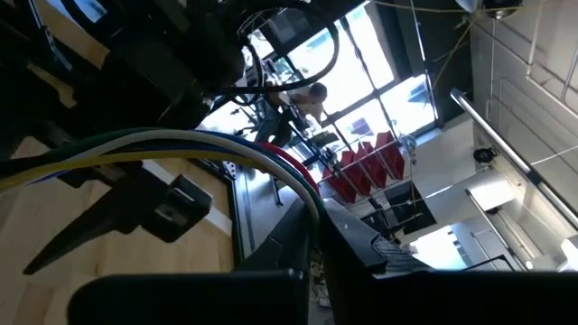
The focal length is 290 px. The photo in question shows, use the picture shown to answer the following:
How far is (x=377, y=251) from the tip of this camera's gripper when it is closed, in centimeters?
4.4

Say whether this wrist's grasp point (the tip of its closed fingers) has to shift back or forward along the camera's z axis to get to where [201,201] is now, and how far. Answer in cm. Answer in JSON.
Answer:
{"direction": "forward", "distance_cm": 11.0}

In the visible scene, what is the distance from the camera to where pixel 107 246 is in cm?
45.5

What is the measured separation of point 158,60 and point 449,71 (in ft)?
16.758

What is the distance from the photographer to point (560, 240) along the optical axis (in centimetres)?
407.3

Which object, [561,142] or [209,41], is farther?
[561,142]

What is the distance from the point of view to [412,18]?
3.888 metres

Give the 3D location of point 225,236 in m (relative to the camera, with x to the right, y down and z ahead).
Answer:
(-0.160, 0.183, 0.735)

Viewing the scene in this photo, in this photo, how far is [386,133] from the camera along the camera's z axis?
475.2cm

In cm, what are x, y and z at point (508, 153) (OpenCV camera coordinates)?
(223.2, -9.5, 294.8)

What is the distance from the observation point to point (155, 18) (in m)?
0.217

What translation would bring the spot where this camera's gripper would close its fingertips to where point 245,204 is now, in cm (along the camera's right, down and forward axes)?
(-14.3, 10.6, 77.8)

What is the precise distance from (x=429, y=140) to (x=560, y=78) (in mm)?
1882

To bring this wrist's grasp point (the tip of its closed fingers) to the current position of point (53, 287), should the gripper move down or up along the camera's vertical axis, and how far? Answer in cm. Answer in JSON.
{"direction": "down", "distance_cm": 13.9}

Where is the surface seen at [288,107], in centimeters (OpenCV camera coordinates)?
(-0.5, -48.8, 258.5)

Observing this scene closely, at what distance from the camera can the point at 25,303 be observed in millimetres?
337

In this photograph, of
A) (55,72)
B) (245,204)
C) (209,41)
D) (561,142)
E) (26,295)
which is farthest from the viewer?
(561,142)

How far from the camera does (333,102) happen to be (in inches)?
175.95

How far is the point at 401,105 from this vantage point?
4.638 meters

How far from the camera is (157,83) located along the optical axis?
0.191 metres

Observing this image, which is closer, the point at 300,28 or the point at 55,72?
the point at 55,72

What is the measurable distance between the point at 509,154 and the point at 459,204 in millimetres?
2110

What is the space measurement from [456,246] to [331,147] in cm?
268.3

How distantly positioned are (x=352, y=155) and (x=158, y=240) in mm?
4330

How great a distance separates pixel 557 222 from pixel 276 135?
4.027m

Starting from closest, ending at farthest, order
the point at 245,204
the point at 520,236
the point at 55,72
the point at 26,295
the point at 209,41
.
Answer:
the point at 209,41
the point at 26,295
the point at 55,72
the point at 245,204
the point at 520,236

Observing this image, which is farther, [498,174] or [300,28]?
[498,174]
